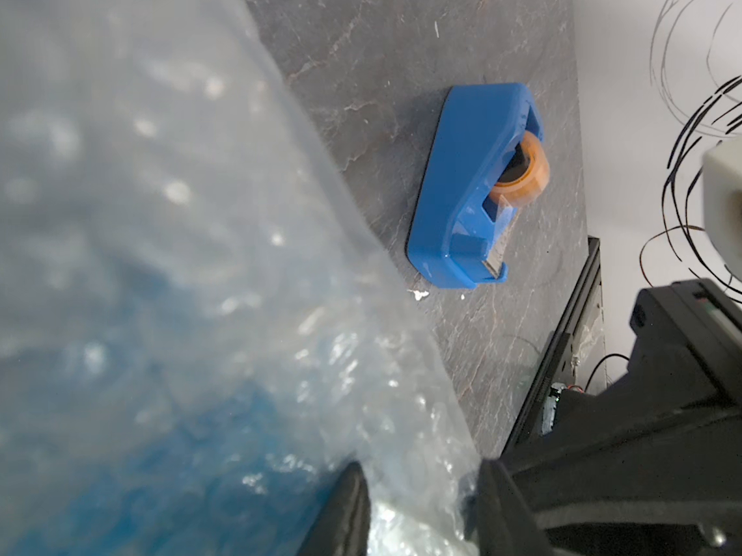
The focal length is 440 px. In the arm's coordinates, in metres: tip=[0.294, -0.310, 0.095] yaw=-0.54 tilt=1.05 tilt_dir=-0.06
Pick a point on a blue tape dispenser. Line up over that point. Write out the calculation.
Blue tape dispenser: at (468, 186)
Spot straight below the gripper: (191, 380)
Offset right in the image ≈ 0.144 m
Offset up in the image ≈ 0.062 m
Image right, in the arm's axes = (cos(yaw), sin(yaw)) = (cos(-0.54), sin(-0.54)) = (0.858, -0.514)
Image up, in the arm's axes = (-sin(yaw), cos(yaw)) = (0.514, 0.858)
Move = offset right · image right + offset up · image up = 0.144 · (0.858, -0.514) + 0.062 · (0.514, 0.858) = (0.155, -0.021) m
Target = tip + move = (0.294, -0.310) + (0.155, -0.021) = (0.449, -0.331) m
Distance to move = √(0.155² + (-0.021)²) = 0.156 m
Lined up to begin with (within 0.02 m)? 0.156 ≥ 0.02, so no
